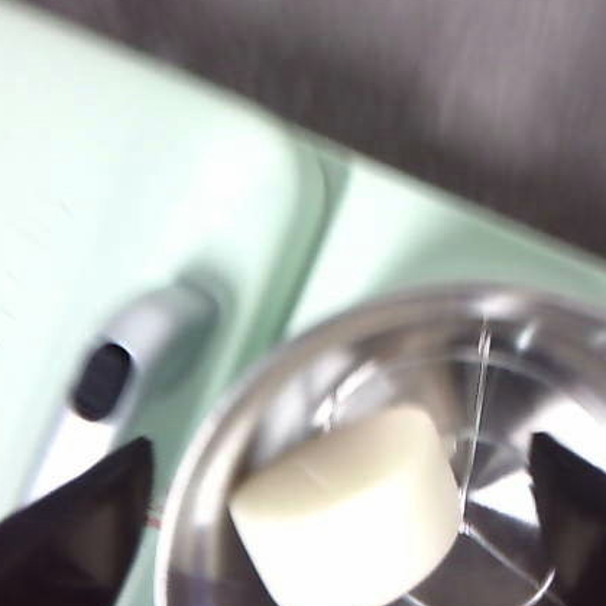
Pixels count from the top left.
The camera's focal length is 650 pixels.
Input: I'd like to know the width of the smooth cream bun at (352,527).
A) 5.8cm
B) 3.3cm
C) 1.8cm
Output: A)
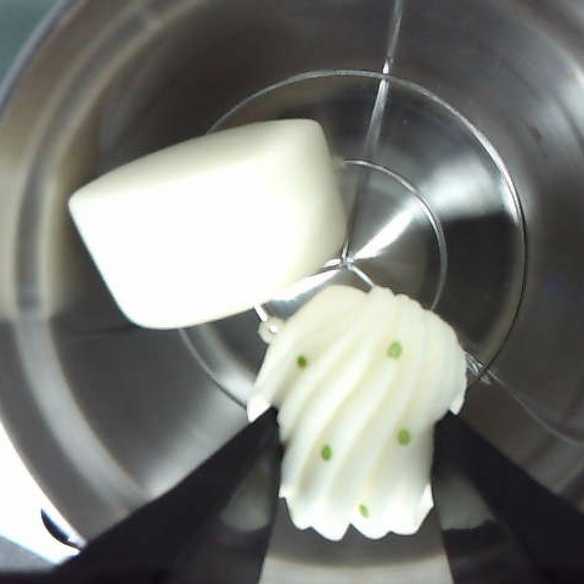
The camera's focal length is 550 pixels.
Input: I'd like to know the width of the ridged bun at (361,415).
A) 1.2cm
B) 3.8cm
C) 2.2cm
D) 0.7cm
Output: B)
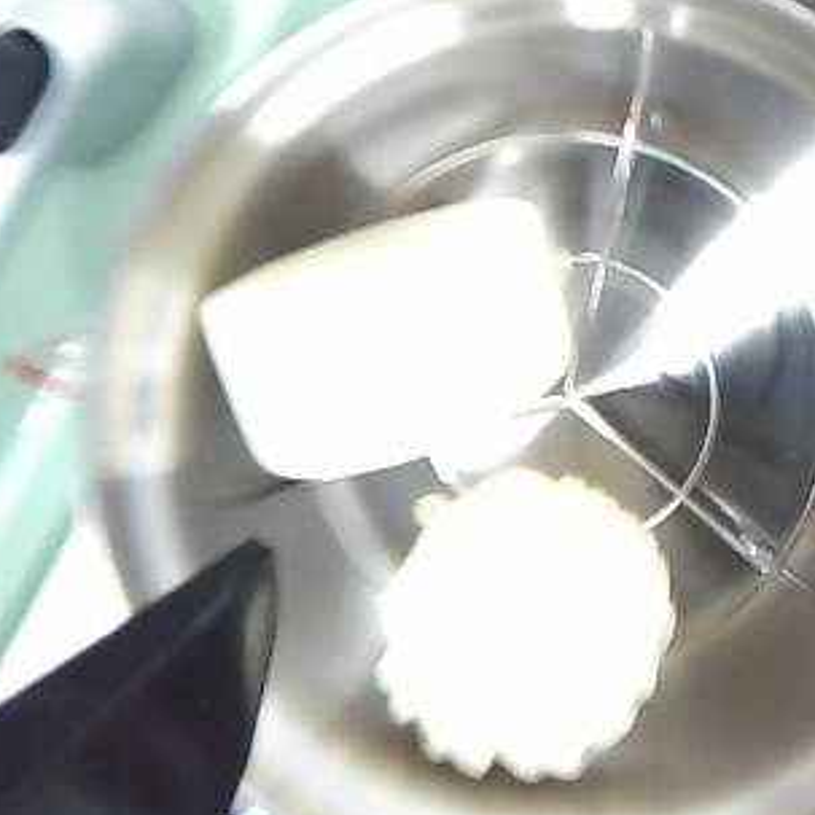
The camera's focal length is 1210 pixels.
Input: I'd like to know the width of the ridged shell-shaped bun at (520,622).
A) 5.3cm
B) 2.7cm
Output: A)
